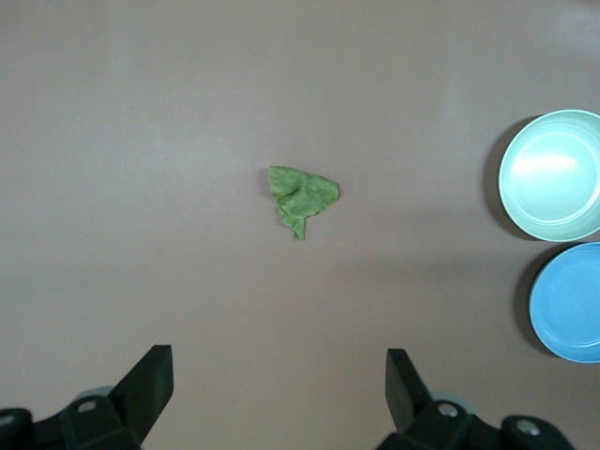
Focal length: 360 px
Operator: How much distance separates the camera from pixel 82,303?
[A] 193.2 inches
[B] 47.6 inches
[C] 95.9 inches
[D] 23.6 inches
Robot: D
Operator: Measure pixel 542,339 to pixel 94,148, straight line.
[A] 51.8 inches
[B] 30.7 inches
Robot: B
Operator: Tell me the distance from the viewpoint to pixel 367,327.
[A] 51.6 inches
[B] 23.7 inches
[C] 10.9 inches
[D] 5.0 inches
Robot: B
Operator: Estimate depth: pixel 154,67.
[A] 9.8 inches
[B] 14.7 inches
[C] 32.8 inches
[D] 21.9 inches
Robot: D
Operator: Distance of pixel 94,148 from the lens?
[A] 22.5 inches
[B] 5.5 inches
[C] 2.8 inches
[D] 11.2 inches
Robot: A
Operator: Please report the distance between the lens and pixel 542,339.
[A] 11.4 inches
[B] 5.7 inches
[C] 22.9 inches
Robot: C
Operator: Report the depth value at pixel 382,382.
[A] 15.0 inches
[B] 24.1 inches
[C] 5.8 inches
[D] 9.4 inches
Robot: B
